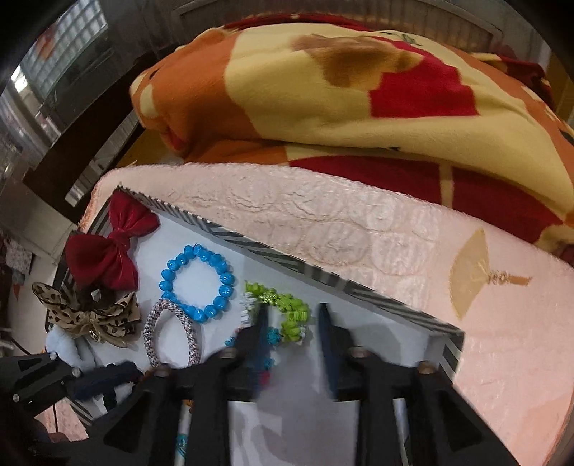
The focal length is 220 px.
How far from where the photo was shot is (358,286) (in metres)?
0.111

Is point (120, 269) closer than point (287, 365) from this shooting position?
No

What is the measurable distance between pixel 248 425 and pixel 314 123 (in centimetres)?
21.3

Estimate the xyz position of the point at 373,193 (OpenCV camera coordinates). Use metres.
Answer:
(0.059, -0.042, 0.142)

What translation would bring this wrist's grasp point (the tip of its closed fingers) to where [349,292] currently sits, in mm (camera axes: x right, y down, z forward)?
(34, -14, -6)

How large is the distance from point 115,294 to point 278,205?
17.4 centimetres

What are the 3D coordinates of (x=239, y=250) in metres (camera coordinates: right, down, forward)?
(-0.036, -0.003, 0.159)

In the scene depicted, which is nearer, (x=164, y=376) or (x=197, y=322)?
(x=164, y=376)

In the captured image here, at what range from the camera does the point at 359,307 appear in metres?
0.138

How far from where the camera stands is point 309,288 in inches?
5.78

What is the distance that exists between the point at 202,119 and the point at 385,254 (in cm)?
17.2

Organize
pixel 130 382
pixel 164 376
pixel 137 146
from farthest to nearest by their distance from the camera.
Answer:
pixel 137 146, pixel 130 382, pixel 164 376

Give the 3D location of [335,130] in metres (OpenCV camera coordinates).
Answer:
(0.032, -0.086, 0.135)

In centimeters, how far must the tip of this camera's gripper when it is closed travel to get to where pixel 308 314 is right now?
1.7

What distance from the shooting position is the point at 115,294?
161 mm

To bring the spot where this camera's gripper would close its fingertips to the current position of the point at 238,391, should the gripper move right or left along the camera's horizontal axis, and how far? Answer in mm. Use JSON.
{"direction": "left", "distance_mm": 19}

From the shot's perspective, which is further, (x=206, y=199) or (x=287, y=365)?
(x=206, y=199)

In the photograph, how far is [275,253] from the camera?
0.127 meters

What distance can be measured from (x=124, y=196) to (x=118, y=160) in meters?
0.292

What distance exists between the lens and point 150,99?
12.7 centimetres

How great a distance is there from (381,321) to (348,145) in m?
0.124

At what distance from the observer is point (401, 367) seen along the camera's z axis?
7.1 cm

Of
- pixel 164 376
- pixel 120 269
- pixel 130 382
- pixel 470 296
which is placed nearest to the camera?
pixel 164 376

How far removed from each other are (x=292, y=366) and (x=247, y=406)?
44 millimetres

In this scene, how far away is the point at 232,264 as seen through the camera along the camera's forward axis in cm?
16.1

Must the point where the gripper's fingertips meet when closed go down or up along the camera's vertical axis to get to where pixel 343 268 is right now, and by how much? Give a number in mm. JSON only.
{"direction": "up", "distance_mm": 26}

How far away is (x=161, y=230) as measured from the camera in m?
0.183
